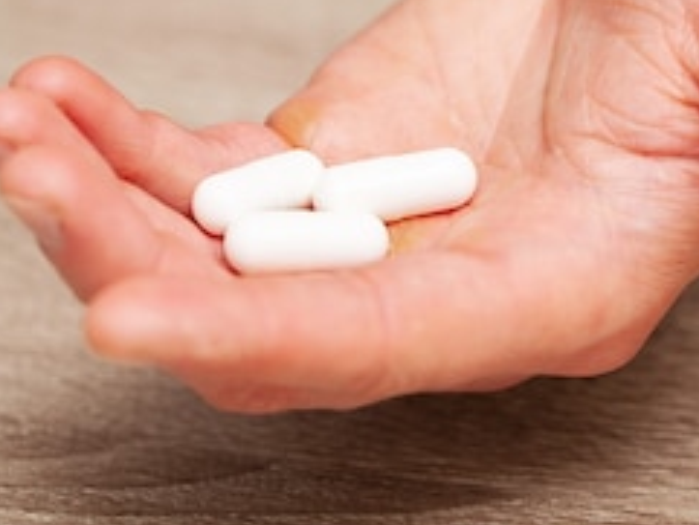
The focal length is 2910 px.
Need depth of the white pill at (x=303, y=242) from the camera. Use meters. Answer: Somewhere near 0.362 m.
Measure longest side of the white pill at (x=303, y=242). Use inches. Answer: It measures roughly 0.8 in.
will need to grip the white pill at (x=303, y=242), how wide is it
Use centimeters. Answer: It measures about 0.8 cm.
